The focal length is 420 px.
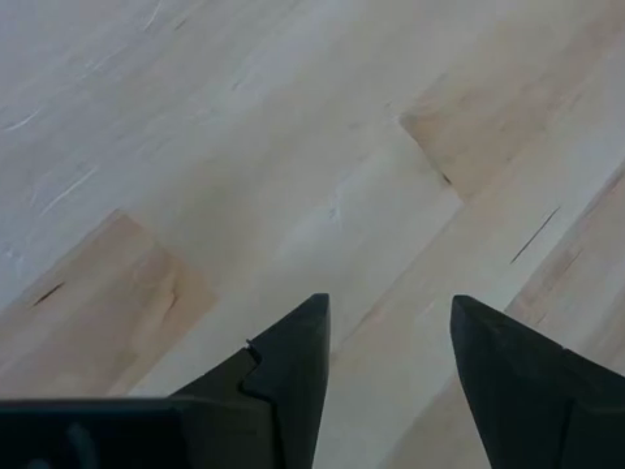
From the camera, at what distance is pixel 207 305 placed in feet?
0.484

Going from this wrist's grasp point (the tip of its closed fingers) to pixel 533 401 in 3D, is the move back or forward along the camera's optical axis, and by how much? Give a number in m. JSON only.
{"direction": "back", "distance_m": 0.045}

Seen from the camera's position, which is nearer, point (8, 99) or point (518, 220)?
point (8, 99)

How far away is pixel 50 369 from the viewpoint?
0.453 ft

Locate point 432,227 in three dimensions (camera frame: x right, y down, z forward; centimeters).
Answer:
(4.8, -0.3, 16.4)

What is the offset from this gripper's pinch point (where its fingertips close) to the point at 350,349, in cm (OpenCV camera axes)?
(-0.6, 2.4, 5.1)

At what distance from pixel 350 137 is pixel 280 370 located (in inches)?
4.25

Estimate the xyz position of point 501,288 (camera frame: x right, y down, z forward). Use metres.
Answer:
(0.081, 0.023, 0.172)

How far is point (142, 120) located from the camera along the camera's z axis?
141mm

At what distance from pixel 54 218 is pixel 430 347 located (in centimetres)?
13.9

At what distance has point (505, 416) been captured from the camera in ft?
0.239

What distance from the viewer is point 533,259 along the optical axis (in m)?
0.175

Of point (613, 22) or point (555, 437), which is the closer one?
point (555, 437)

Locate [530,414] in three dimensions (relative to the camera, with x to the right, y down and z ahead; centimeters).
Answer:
(3.5, 2.9, 6.4)

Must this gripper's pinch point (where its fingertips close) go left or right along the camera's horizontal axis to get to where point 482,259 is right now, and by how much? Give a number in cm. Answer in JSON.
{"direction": "right", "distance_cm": 5.0}

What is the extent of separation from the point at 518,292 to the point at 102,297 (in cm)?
15.9

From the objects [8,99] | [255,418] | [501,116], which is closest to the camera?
[255,418]

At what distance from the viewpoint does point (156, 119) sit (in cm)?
14.2

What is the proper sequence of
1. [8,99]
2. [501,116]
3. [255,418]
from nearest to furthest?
[255,418] → [8,99] → [501,116]

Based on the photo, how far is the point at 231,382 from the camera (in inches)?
2.51

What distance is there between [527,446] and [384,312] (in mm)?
96

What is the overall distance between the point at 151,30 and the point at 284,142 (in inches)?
2.14

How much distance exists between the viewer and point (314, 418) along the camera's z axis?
0.281 ft

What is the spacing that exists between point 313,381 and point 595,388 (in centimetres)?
4.9

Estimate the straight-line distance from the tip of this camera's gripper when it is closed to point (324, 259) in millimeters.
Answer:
51

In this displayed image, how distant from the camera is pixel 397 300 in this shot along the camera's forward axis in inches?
6.38

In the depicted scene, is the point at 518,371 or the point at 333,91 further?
the point at 333,91
